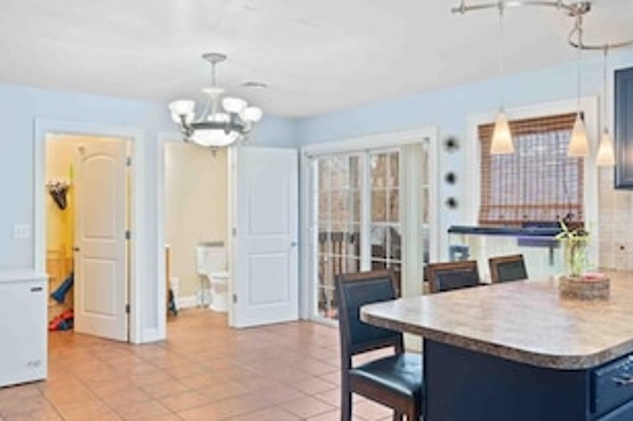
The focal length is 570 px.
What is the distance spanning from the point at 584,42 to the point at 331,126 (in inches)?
114

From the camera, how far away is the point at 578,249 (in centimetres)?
292

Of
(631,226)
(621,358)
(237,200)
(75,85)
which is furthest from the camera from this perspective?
(237,200)

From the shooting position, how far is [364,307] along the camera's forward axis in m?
2.49

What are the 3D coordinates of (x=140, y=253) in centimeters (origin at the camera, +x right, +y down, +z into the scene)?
(-168, 41, 529)

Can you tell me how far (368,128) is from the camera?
5.67m

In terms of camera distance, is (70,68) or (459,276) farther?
(70,68)

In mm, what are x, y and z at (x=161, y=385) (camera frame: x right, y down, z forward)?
(-1146, 1285, 4078)

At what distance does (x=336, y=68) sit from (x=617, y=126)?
1885 millimetres

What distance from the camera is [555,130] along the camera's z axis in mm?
4233

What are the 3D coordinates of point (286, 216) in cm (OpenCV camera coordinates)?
(-35, 8, 633)

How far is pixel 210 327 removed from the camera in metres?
6.06

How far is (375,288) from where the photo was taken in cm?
270

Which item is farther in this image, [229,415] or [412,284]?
[412,284]

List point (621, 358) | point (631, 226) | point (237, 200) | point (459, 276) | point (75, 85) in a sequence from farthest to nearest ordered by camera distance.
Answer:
1. point (237, 200)
2. point (75, 85)
3. point (631, 226)
4. point (459, 276)
5. point (621, 358)

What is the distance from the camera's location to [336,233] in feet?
20.4

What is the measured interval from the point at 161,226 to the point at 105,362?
4.51 feet

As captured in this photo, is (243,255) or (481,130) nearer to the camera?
(481,130)

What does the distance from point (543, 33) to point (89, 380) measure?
3914 millimetres

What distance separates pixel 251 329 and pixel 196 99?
7.99 ft

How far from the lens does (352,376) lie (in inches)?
98.1

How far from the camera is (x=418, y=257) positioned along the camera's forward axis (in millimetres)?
5271

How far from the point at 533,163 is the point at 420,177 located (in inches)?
44.4
